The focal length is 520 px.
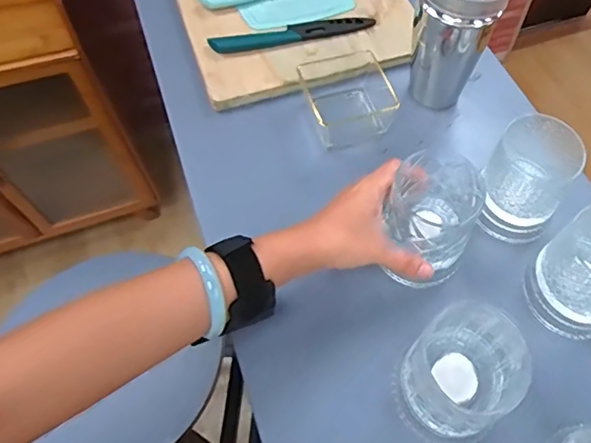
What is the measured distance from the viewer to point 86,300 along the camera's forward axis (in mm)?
332

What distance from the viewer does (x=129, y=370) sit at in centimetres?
35.7

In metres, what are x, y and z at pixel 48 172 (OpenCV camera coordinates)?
(-0.524, -0.123, 1.272)

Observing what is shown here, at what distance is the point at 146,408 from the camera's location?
70.2 centimetres

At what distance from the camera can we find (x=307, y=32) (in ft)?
1.952

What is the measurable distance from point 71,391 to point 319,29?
0.436m

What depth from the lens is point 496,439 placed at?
1.361 ft

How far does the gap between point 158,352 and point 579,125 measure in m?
1.870

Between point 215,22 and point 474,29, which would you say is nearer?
point 474,29

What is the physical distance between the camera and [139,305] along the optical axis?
348 millimetres

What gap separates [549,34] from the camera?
2.024 m

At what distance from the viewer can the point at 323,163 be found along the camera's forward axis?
561mm

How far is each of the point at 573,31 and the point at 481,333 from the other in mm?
2186

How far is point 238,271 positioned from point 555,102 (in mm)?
1850

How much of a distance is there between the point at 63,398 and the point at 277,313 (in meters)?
0.177

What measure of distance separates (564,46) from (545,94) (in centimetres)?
38.0

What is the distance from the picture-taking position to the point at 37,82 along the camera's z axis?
998 mm

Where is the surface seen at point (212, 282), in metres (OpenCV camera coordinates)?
(-0.051, 0.037, 0.384)

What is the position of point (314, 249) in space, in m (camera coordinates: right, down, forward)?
(0.018, 0.019, 0.404)
